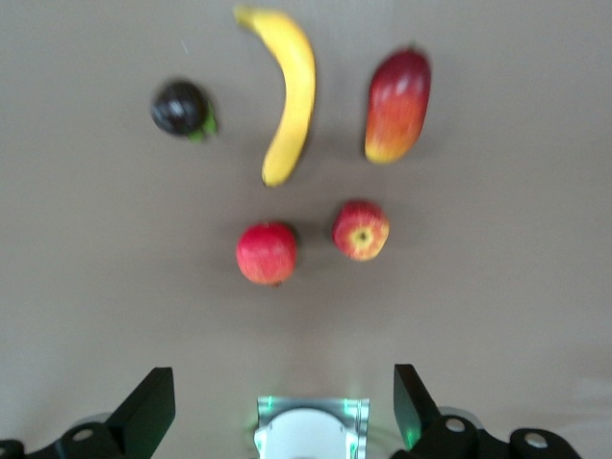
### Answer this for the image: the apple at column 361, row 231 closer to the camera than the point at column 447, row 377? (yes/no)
yes

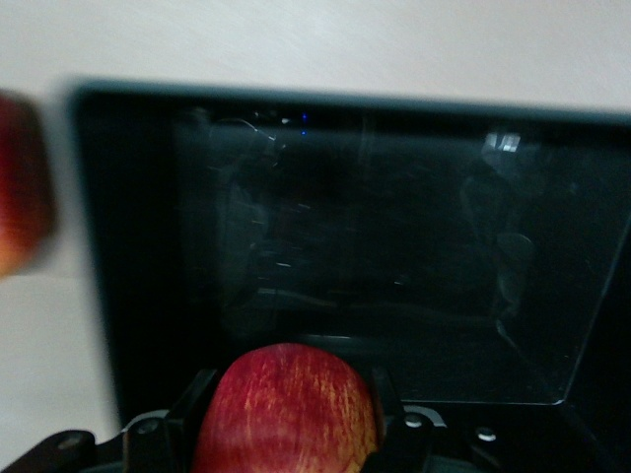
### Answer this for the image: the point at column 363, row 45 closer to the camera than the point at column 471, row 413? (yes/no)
yes

